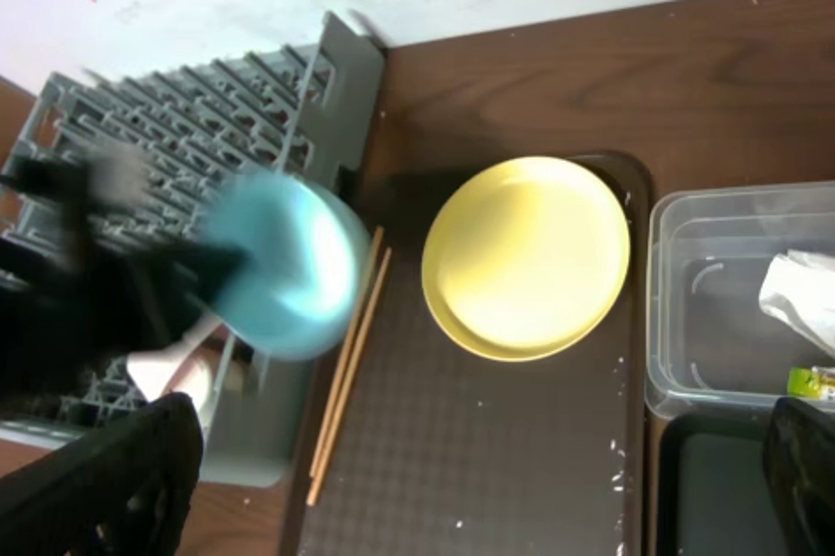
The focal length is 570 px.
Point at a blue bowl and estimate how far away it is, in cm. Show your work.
Position in the image: (278, 217)
Edges: (257, 348), (304, 180)
Apparent span = √((304 − 257)² + (348 − 180)²) = 174 px
True span ≈ 12.6 cm
Distance = focal length × true span / apparent span = 570 × 12.6 / 174 = 41.3 cm
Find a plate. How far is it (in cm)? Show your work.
Position in the image: (525, 258)
Edges: (422, 259), (627, 259)
Apparent span = 627 − 422 = 205 px
True span ≈ 18.6 cm
Distance = focal length × true span / apparent span = 570 × 18.6 / 205 = 51.7 cm
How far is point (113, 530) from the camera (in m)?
0.080
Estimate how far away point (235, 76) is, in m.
0.676
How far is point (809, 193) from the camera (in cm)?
37.1
